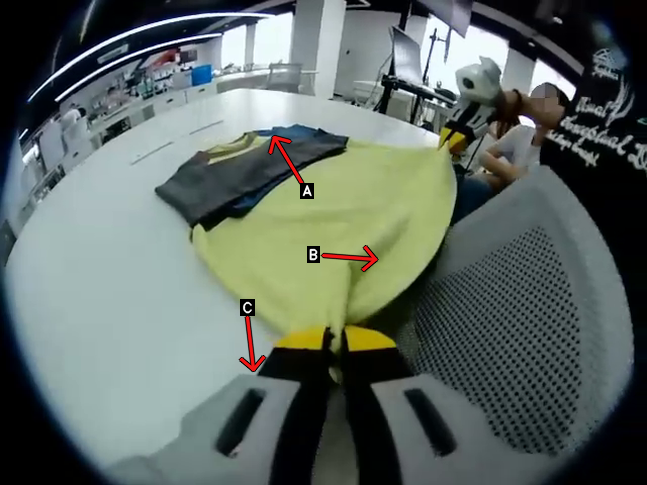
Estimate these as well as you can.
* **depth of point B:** 18cm
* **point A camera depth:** 35cm
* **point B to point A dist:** 30cm
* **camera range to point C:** 12cm
